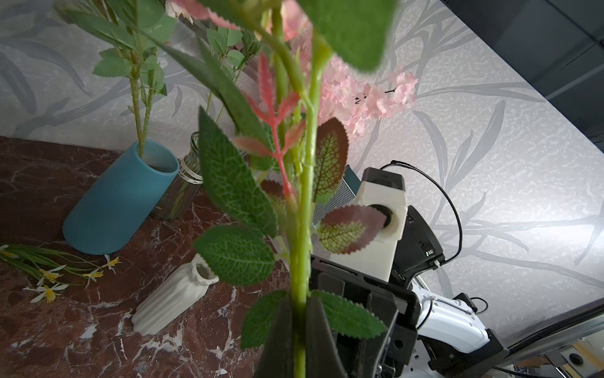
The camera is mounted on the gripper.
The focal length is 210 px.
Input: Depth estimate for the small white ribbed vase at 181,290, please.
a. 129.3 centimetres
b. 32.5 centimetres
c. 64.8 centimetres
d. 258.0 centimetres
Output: b. 32.5 centimetres
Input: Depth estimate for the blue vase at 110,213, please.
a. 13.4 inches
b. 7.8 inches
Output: a. 13.4 inches
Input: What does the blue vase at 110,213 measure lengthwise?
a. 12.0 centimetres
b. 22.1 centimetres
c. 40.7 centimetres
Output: b. 22.1 centimetres
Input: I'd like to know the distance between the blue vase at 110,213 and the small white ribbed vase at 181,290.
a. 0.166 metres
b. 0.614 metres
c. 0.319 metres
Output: a. 0.166 metres
